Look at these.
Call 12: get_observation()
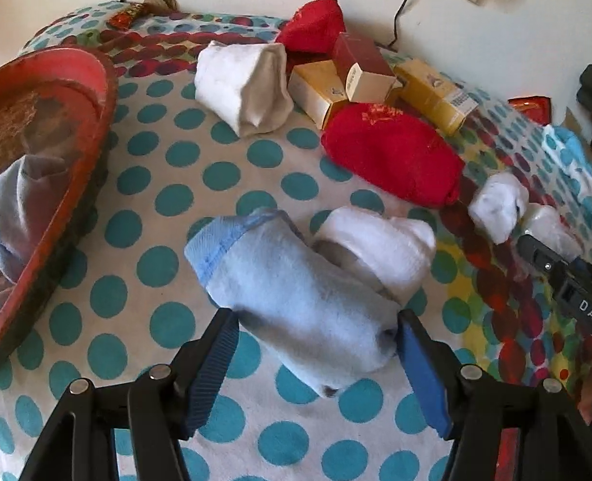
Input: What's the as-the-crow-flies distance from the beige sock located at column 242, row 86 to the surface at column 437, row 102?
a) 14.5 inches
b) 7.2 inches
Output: b
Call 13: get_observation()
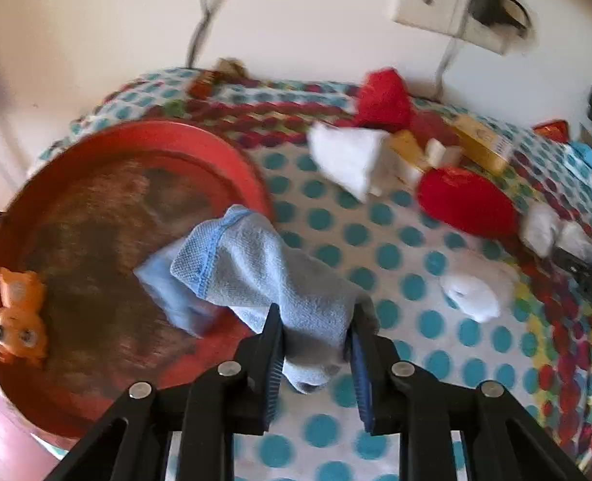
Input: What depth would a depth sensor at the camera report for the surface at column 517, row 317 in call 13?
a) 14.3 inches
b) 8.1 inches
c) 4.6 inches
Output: b
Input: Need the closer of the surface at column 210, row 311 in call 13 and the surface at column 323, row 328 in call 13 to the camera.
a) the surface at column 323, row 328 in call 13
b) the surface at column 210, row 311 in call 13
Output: a
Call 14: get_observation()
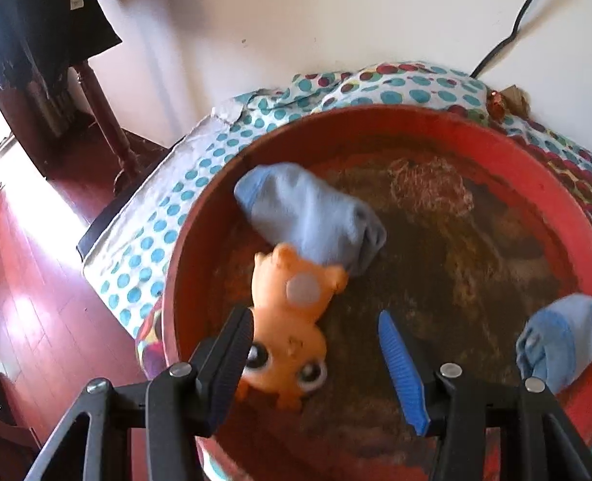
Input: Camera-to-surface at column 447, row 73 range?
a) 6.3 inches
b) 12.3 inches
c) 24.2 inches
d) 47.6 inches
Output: b
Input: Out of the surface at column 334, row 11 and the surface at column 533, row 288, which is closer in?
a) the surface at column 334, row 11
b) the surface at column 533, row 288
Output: b
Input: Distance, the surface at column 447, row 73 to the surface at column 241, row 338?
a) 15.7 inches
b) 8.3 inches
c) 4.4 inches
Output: a
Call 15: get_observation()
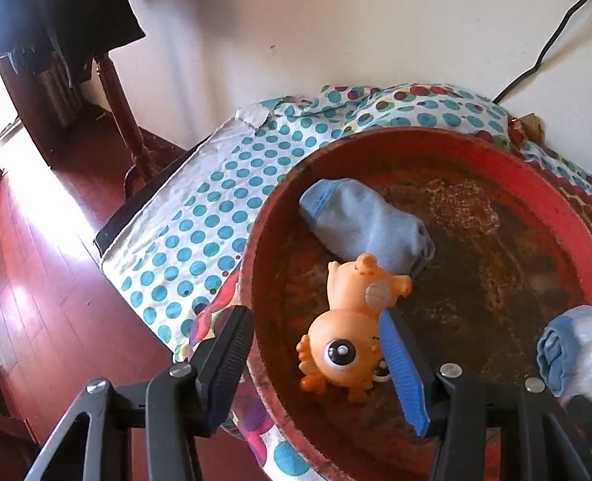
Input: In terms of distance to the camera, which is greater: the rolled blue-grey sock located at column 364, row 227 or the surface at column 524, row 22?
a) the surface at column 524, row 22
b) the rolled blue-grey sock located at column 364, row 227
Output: a
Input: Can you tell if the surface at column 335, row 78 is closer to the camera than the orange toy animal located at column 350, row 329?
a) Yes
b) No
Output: b
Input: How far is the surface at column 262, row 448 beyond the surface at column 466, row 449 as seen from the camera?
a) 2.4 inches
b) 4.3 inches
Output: b
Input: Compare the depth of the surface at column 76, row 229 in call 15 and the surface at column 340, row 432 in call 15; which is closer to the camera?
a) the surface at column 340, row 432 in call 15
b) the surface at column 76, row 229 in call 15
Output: a
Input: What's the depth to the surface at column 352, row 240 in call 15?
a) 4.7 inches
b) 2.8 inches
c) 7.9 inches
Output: c
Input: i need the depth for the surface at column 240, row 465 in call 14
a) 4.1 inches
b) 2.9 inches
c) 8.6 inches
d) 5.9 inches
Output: a
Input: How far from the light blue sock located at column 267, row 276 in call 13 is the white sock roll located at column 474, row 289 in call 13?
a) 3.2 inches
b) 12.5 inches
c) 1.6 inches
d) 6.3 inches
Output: d
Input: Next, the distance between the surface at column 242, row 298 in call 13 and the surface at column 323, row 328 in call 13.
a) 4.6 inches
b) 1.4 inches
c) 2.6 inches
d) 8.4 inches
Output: b
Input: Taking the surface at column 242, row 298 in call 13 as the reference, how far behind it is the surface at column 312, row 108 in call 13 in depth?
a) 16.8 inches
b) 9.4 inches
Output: b
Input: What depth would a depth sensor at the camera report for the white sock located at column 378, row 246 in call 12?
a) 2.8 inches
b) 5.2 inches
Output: b
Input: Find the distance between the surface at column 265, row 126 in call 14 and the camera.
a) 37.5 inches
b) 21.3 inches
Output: b
